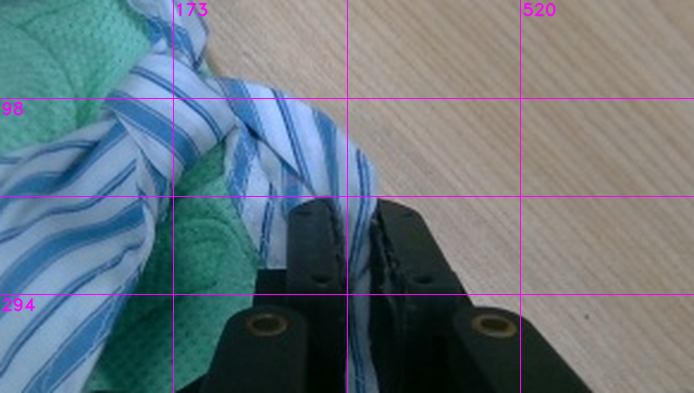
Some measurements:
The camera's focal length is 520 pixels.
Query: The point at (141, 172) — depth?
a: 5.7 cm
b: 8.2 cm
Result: b
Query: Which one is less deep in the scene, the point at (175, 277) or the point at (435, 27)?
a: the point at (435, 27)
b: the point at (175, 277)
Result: b
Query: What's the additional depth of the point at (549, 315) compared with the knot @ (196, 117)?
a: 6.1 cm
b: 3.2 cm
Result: b
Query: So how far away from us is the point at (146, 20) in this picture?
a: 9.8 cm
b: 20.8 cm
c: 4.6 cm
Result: a
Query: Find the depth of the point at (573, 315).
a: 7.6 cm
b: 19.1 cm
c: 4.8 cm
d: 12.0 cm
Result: d
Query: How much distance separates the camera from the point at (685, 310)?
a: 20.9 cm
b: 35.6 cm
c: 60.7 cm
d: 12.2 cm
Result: d
